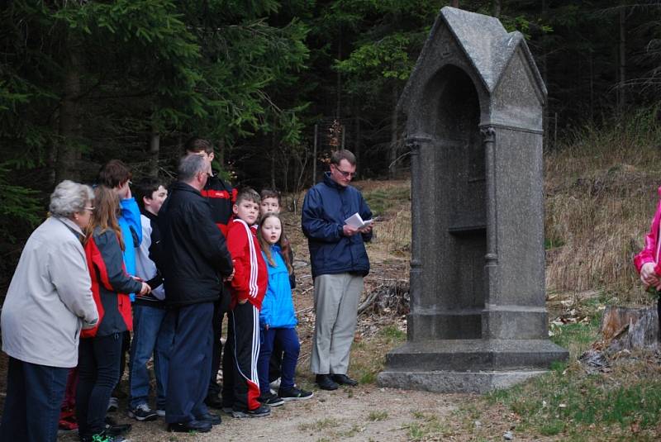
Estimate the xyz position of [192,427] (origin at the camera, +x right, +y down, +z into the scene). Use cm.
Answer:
(-97, 146, 596)

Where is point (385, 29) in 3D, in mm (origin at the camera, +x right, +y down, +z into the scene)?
(1490, -5198, 22906)

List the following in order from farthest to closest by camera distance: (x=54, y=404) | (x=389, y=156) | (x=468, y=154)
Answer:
(x=389, y=156)
(x=468, y=154)
(x=54, y=404)

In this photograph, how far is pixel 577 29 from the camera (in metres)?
26.9

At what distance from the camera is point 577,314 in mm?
8867

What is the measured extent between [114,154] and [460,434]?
1112 centimetres

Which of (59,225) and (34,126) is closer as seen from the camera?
(59,225)

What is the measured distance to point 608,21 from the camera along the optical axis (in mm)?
24562

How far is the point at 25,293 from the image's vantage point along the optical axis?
4996mm

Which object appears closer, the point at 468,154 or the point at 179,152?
the point at 468,154

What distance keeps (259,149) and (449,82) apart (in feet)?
63.7

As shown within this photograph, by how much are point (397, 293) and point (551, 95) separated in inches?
828

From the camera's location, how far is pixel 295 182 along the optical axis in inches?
926

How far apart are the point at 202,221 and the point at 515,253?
9.19ft

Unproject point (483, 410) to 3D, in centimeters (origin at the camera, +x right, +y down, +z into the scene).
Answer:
(109, 134, 599)

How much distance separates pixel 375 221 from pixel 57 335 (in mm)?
12227

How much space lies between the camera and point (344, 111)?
29766 mm

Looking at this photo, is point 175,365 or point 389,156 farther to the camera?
point 389,156

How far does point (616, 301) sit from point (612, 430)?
4.18 meters

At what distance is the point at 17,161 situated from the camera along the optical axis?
8836 millimetres

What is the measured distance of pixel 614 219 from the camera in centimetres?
1154

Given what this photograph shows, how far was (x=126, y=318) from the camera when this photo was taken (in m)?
5.80

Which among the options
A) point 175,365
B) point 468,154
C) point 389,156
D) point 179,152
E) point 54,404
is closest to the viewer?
point 54,404
